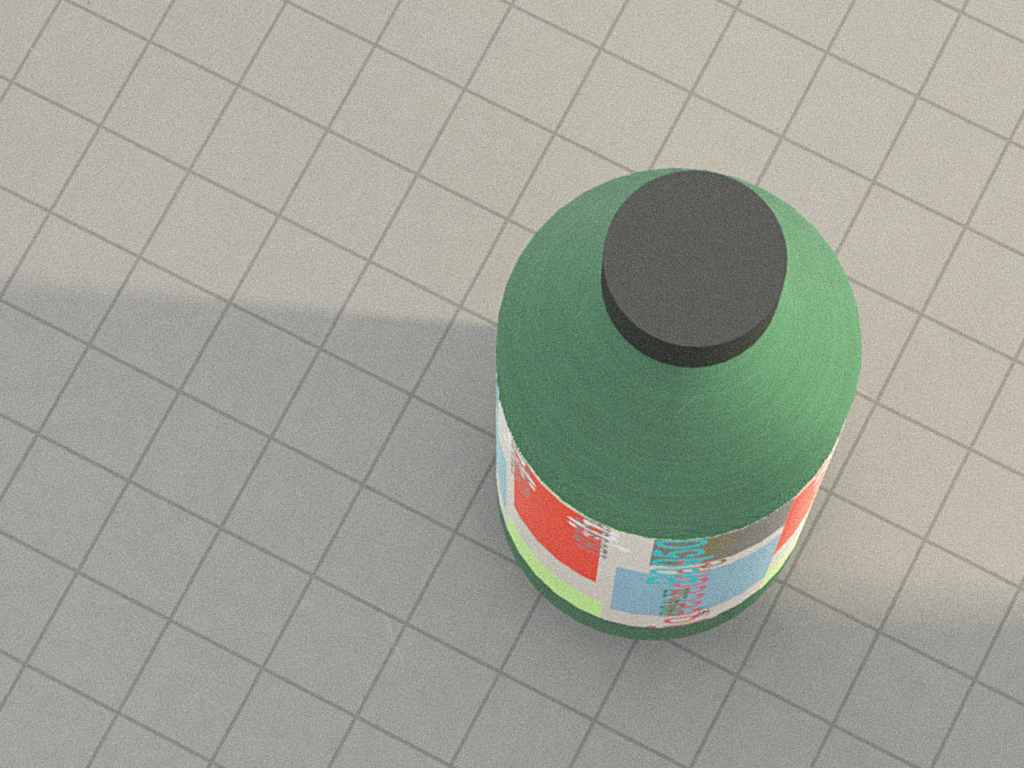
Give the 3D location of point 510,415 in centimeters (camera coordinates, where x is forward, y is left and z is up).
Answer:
(58.7, 0.0, -0.6)

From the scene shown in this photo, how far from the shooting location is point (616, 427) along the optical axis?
1.857 ft

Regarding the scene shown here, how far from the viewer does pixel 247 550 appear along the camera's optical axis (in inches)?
27.33

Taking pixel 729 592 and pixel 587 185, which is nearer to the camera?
pixel 729 592

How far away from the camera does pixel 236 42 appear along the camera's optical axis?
72.3cm

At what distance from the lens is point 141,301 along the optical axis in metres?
0.71

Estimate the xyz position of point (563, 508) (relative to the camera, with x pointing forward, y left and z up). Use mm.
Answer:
(600, -9, -23)

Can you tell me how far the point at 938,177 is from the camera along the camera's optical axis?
716mm

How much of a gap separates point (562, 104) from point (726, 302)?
192 mm

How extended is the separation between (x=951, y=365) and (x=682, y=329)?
0.18 meters

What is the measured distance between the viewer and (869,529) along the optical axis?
696 mm

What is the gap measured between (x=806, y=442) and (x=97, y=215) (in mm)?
201

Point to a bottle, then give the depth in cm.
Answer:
[668, 398], 55.7 cm

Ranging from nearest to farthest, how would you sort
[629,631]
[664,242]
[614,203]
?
[664,242]
[614,203]
[629,631]

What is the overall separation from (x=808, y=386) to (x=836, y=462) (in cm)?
13.1

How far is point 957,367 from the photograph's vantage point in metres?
0.70

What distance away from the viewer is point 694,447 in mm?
565

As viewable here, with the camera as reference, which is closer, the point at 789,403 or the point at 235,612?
the point at 789,403
